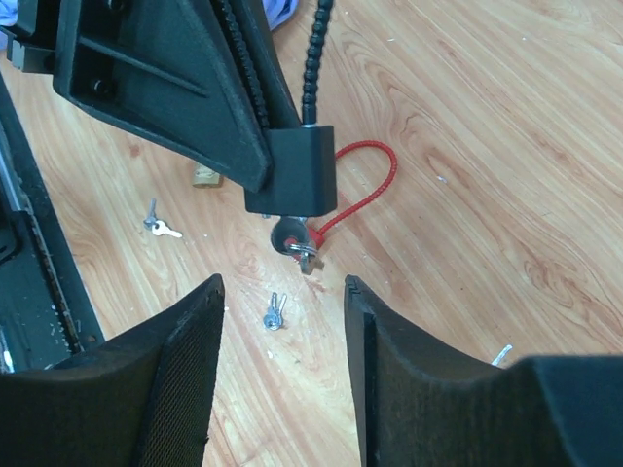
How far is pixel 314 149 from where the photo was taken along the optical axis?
139mm

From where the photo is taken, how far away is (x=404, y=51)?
426 millimetres

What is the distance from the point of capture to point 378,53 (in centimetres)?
43.3

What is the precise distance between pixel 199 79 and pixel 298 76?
1.071ft

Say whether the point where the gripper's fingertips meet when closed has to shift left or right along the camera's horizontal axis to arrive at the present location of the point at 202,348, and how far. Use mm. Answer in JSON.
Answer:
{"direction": "left", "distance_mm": 20}

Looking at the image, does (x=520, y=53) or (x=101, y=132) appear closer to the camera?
(x=520, y=53)

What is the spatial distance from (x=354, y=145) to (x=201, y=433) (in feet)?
1.092

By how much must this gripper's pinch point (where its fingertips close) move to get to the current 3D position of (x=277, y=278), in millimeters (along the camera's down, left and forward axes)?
(23, 22, 237)

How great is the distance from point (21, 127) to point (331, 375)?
492mm

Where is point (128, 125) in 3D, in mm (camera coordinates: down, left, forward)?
(-39, 67, 151)

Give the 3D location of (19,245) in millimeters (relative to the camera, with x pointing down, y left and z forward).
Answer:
(14, 327, 459)

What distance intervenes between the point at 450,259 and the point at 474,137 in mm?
117

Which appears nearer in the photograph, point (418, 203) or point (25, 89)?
point (418, 203)

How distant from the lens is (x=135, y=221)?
17.33 inches

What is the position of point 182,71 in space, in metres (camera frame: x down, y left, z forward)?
(-0.056, 0.045, 0.144)

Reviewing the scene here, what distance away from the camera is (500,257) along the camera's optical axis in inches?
13.74

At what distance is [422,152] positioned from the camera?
39.0 cm

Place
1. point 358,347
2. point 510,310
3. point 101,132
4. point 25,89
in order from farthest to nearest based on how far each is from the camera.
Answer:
point 25,89, point 101,132, point 510,310, point 358,347

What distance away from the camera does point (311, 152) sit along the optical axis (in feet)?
0.457

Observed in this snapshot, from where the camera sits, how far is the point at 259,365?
1.205ft

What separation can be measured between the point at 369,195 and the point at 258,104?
233 millimetres

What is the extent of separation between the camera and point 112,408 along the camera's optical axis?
60mm

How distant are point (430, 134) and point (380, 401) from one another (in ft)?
1.147

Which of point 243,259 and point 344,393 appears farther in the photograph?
point 243,259

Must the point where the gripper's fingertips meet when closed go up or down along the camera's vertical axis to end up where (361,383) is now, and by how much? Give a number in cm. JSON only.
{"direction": "down", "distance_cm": 1.9}

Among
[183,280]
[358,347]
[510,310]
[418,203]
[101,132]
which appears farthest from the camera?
[101,132]

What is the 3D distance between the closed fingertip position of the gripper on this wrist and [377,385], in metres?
0.068
